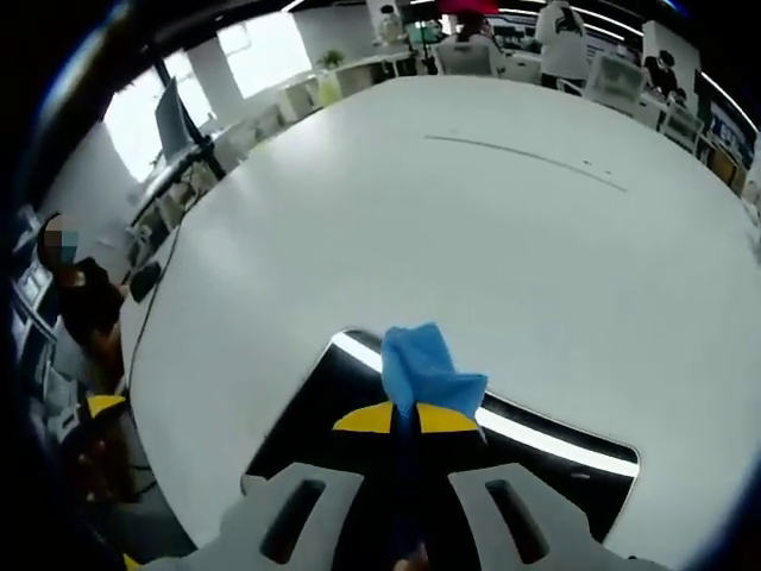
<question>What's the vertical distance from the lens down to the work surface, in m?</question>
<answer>0.153 m</answer>
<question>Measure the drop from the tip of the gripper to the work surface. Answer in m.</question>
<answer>0.016 m</answer>
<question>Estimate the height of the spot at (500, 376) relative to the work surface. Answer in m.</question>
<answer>0.000 m</answer>
